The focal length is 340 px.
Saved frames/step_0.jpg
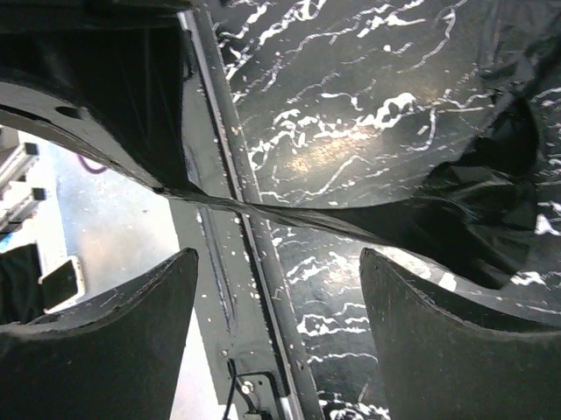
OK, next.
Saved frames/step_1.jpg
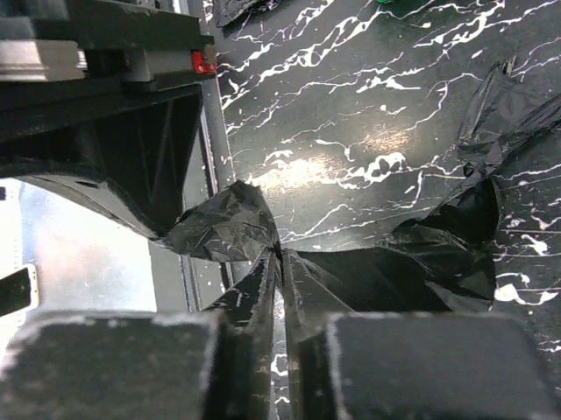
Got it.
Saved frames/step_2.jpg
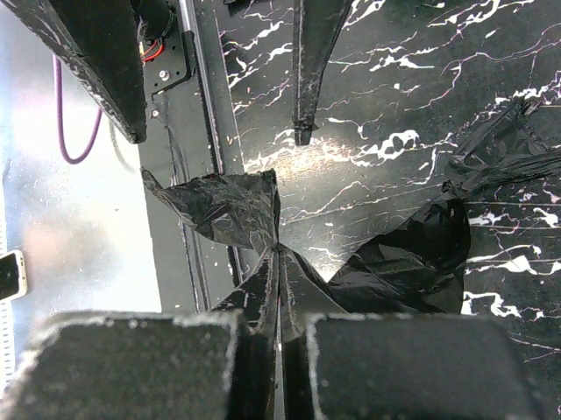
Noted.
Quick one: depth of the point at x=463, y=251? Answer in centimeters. It's roughly 32.5 cm from the lens.
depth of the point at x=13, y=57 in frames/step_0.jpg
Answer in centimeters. Roughly 8.8 cm from the viewpoint.
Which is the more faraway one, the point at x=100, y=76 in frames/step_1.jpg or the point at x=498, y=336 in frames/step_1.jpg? The more distant is the point at x=100, y=76 in frames/step_1.jpg.
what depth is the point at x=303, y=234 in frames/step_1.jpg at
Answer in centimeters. Somewhere near 38.9 cm.
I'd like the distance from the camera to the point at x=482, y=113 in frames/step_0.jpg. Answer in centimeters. 29.4 cm, roughly.
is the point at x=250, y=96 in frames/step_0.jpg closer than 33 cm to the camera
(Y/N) N
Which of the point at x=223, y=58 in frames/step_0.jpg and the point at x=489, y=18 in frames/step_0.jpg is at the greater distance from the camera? The point at x=223, y=58 in frames/step_0.jpg.
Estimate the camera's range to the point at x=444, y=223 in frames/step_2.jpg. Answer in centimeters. Close to 32.8 cm.
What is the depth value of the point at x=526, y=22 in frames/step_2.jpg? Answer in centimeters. Around 31.9 cm.
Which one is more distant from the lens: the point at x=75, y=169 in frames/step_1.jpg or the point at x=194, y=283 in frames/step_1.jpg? The point at x=194, y=283 in frames/step_1.jpg, it's more distant.
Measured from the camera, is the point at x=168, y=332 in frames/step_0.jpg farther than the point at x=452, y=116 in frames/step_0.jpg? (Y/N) N
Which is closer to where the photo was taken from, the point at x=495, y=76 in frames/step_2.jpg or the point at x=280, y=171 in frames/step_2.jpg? It looks like the point at x=495, y=76 in frames/step_2.jpg is nearer.
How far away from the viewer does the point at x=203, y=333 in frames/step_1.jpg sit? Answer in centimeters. About 3.8 cm.
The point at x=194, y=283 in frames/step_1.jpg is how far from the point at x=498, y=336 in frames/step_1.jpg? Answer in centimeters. It's about 45.1 cm.
